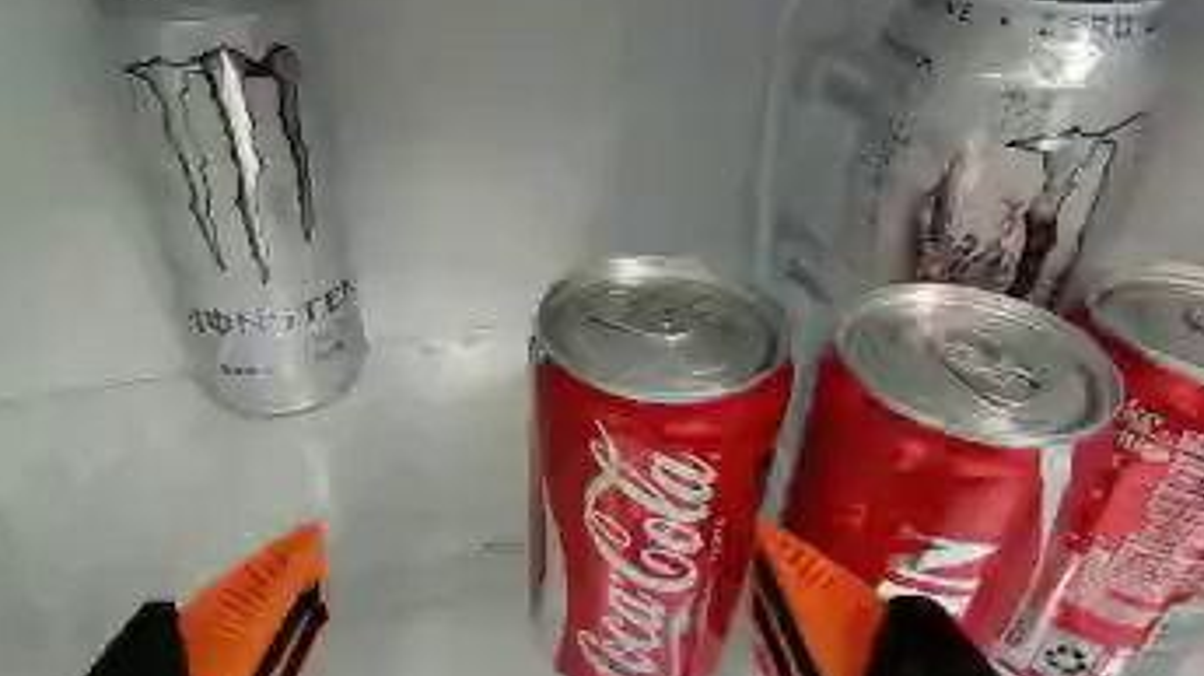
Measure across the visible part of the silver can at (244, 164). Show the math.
Actual size ≈ 6.0 cm
Edges: (141, 181), (331, 150)
Size in pixels = √((331 − 141)² + (181 − 150)²) = 193 px
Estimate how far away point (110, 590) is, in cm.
38.5
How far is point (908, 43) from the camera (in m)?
0.20
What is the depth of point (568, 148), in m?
0.35
